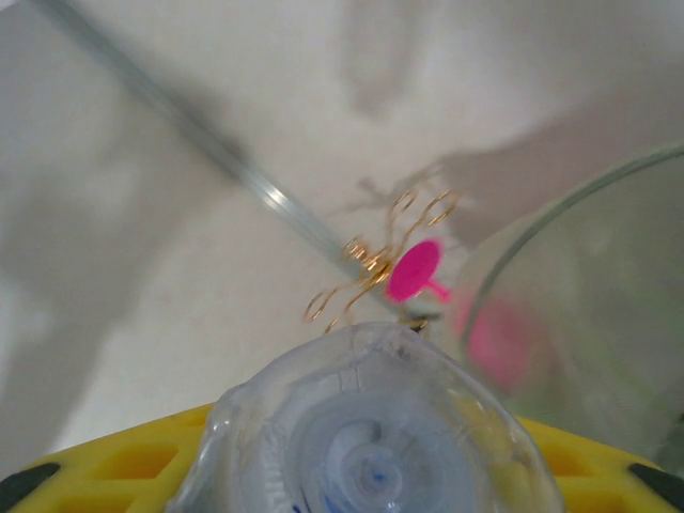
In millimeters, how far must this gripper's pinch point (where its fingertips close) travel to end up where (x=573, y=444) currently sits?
45

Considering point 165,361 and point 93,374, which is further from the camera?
point 165,361

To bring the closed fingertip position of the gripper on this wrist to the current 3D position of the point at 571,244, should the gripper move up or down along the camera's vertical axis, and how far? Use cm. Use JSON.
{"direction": "up", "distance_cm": 5.0}

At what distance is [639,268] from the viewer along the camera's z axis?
0.357 m

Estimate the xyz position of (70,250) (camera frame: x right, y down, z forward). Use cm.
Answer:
(-42.9, -1.5, 65.8)

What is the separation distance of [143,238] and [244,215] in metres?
0.185

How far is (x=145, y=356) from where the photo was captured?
693mm

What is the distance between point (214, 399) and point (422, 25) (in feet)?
2.154

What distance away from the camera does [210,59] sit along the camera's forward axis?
601mm

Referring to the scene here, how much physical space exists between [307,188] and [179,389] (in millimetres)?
413

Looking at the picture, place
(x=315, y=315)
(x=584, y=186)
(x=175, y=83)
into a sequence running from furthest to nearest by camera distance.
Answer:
(x=315, y=315) → (x=175, y=83) → (x=584, y=186)

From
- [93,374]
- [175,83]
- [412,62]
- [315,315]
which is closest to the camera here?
[412,62]

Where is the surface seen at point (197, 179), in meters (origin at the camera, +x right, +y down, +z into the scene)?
(-0.267, -0.150, 0.776)

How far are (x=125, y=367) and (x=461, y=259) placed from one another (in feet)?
1.875

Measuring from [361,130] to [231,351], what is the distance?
45.8cm

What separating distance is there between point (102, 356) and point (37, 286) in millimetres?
141

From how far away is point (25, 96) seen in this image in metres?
0.659

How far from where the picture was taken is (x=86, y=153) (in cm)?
69.0

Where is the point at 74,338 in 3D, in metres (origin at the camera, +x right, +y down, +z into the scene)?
(-0.414, 0.121, 0.645)

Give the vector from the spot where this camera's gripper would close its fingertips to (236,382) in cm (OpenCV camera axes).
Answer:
(-19.2, 18.6, 67.1)

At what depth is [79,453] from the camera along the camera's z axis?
6.7 centimetres

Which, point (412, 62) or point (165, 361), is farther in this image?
point (165, 361)

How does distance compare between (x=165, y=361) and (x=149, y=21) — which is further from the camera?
(x=165, y=361)

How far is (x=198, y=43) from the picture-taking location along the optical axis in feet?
1.925

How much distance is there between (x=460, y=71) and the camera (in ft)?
1.349

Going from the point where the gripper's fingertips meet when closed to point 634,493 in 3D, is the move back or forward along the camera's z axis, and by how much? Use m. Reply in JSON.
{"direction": "back", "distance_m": 0.036}

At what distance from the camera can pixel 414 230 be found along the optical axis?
26.93 inches
